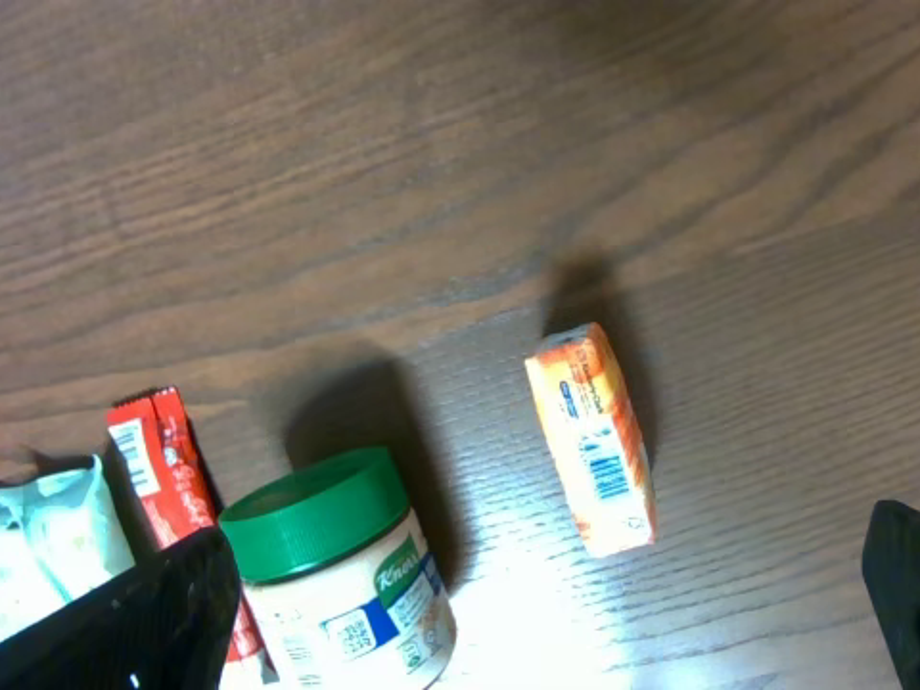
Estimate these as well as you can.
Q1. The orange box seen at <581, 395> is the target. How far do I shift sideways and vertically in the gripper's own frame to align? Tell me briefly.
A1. Go 0.6 in right and 1.2 in down.

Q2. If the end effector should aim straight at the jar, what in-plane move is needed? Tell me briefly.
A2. The offset is 2.5 in left and 3.7 in down.

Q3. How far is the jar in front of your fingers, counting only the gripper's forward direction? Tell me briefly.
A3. Something like 3.3 in.

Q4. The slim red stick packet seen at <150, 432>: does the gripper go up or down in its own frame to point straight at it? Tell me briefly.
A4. Go down.

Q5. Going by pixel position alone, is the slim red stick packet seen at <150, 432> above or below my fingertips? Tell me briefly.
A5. The slim red stick packet seen at <150, 432> appears above the fingertips in the image.

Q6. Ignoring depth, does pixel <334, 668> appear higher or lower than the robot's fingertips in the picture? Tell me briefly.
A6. In the picture, pixel <334, 668> appears lower than the robot's fingertips.

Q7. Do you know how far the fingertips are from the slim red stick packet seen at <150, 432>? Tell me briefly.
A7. Close to 9.5 in.

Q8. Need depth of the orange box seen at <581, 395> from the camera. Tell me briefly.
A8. Somewhere near 8.1 in.

